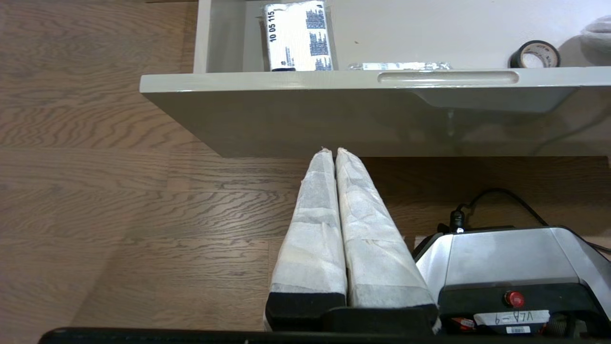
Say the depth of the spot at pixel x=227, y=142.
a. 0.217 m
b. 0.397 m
b
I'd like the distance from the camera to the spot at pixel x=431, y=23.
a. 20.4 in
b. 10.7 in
a
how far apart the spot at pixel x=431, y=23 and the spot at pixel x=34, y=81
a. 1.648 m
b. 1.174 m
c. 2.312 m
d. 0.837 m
b
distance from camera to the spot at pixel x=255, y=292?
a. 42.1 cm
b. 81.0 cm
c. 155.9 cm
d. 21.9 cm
b
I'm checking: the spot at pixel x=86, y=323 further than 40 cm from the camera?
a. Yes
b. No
a
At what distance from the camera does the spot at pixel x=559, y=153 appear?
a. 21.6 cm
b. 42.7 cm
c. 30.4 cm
b
